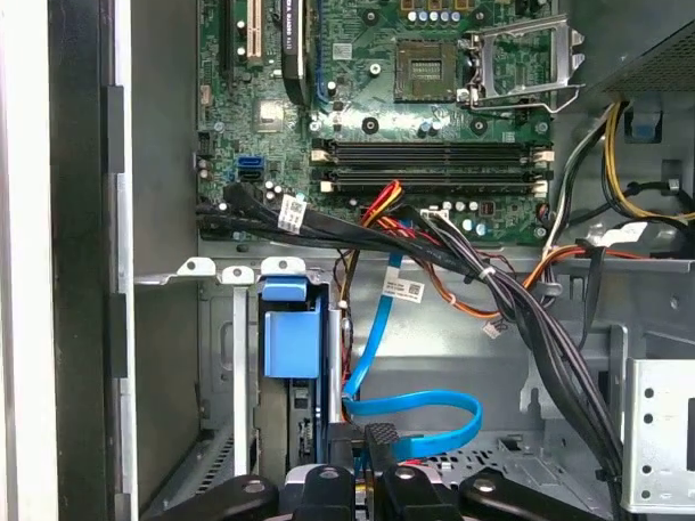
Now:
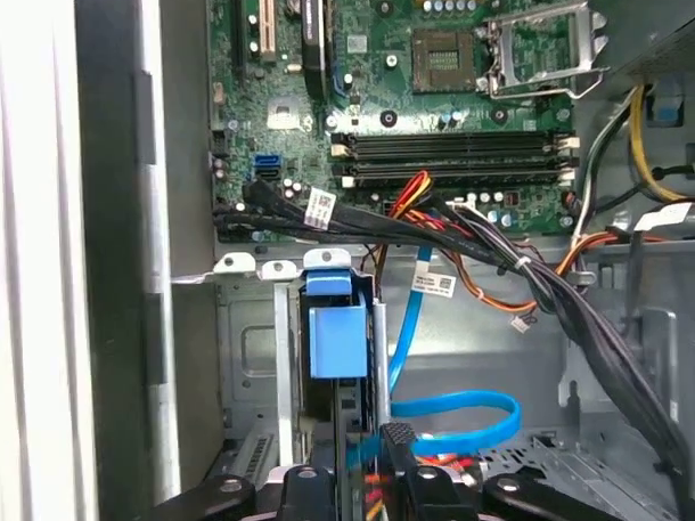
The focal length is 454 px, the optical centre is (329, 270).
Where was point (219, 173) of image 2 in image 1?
[203, 174]
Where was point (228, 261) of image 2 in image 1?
[191, 265]
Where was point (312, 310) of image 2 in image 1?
[268, 314]
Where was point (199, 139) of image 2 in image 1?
[185, 140]
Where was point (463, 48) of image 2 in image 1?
[445, 59]
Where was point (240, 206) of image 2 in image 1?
[223, 206]
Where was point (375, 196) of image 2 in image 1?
[353, 201]
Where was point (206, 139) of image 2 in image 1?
[192, 140]
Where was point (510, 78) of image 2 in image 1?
[490, 90]
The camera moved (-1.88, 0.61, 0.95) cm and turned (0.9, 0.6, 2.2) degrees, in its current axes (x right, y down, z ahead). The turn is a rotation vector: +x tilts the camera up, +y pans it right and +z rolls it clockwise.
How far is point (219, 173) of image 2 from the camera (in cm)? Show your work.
In image 1: (203, 174)
Lens distortion: small
Without the rotation = (203, 174) rotated by (-0.9, -0.6, -2.2) degrees = (195, 186)
Disparity in x = 195 - 219 = -24 px
Pixels from centre = 195 - 329 = -134 px
Depth = (focal length * move right - pixels from centre * move ahead) / disparity = (454 * (-1.88) - (-134) * 0.95) / (-24) = (-853.52 - (-127.3)) / (-24) = -726.22 / (-24) = 30.3 cm
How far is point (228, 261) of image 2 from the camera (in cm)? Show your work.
In image 1: (191, 265)
Lens distortion: small
Without the rotation = (191, 265) rotated by (-0.9, -0.6, -2.2) degrees = (186, 278)
Disparity in x = 186 - 228 = -42 px
Pixels from centre = 186 - 329 = -143 px
Depth = (focal length * move right - pixels from centre * move ahead) / disparity = (454 * (-1.88) - (-143) * 0.95) / (-42) = (-853.52 - (-135.85)) / (-42) = -717.67 / (-42) = 17.1 cm
